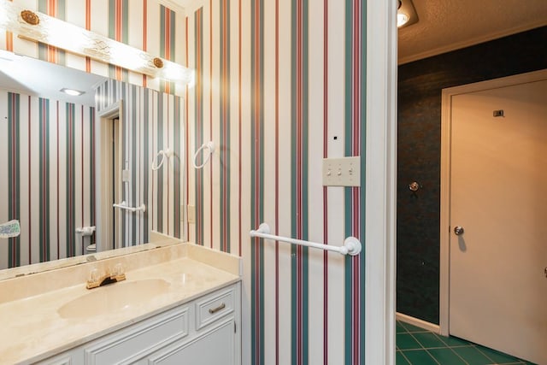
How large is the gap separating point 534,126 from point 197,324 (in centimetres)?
248

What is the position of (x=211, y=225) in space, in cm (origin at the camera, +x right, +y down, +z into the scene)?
(-36, 25, 158)

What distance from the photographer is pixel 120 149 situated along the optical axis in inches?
57.7

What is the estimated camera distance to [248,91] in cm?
137

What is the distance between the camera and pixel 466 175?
2145mm

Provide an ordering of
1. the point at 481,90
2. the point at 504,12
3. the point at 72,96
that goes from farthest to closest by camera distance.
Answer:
the point at 481,90 > the point at 504,12 > the point at 72,96

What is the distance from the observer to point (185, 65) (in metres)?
1.70

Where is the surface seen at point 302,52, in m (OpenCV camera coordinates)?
(0.12, -0.56, 1.16)

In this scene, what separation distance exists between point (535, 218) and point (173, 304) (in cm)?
239

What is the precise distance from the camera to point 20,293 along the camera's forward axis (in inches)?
43.9

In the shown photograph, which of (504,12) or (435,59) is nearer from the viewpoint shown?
(504,12)

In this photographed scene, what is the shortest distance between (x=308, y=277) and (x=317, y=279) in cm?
5

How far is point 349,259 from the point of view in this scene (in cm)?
104

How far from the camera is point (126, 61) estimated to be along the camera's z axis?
4.64 ft

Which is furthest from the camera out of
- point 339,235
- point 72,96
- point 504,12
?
point 504,12

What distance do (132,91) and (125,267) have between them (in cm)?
95

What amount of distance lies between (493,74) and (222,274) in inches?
93.5

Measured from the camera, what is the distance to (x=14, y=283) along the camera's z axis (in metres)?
1.11

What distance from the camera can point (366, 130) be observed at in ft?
3.25

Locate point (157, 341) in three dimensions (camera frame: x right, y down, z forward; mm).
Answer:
(-449, 617, 1054)

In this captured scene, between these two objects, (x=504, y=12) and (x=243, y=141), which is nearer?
(x=243, y=141)

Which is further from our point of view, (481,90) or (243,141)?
(481,90)

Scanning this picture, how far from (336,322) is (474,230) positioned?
1.71 meters
